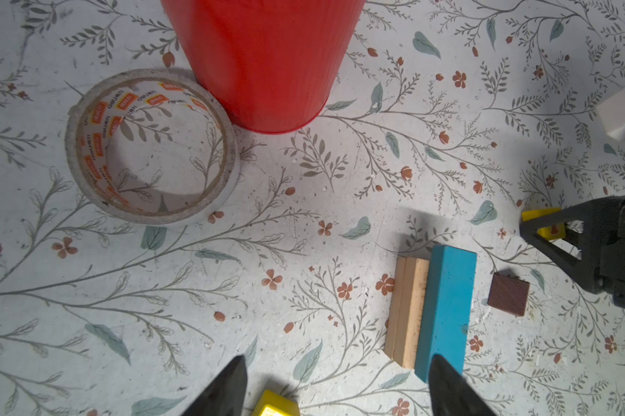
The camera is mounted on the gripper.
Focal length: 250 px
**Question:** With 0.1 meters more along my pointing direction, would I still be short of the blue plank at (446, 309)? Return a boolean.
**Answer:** False

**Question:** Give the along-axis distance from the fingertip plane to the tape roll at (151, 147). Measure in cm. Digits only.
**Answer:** 12.0

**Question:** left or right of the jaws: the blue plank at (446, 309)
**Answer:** right

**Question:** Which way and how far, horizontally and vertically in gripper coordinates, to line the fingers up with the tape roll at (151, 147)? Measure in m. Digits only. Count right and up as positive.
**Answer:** [-0.126, 0.054]

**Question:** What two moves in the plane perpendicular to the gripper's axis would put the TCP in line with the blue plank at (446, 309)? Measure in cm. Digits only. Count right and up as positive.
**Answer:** [7.9, -4.1]

